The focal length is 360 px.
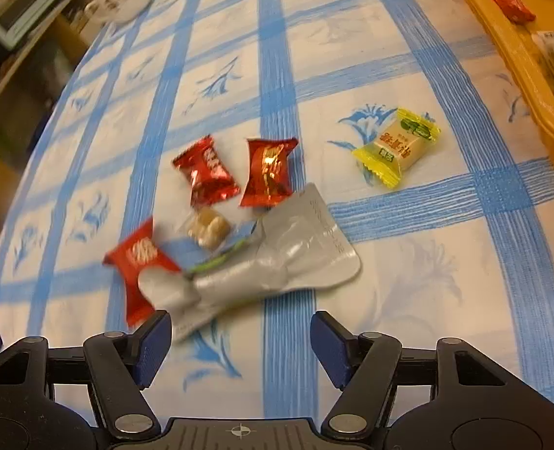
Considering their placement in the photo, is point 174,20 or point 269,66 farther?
point 174,20

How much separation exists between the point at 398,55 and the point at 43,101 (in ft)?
4.765

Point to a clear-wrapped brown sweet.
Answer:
(209, 227)

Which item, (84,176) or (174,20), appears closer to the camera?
(84,176)

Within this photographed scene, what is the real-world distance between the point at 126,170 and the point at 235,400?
221 mm

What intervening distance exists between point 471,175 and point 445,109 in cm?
5.0

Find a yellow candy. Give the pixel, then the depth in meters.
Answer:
(397, 146), 0.187 meters

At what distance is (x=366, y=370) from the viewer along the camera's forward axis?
7.7cm

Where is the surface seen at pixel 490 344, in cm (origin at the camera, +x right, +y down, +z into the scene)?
(9.5, 5.1, 13.4)

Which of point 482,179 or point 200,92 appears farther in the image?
point 200,92

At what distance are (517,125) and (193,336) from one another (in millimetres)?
223

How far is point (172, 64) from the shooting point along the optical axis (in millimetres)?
365

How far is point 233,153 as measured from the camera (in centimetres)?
25.1

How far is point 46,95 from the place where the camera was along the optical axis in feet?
3.835

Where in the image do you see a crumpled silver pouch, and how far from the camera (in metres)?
(265, 268), 0.176 metres

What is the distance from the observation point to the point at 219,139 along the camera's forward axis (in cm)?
26.5

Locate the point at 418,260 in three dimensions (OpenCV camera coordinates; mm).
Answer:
(68, 17, 166)

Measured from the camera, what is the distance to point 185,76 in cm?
33.7

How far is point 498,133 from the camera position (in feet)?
0.580

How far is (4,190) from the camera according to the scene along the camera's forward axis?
791 millimetres
